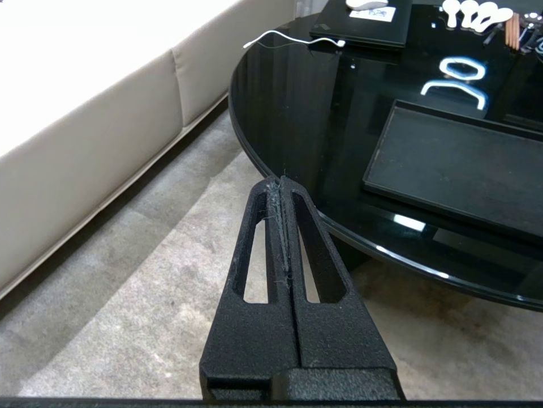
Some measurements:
farther target (the surface at (169, 288), the surface at (100, 19)) ... The surface at (100, 19)
the surface at (111, 255) observed depth ... 97 cm
the surface at (66, 335) vs the surface at (138, 102) nearer ... The surface at (66, 335)
distance from camera to the surface at (509, 312) ... 91 cm
the surface at (413, 350) observed depth ... 83 cm
3D distance between the surface at (509, 312) and the surface at (111, 255) ... 101 cm
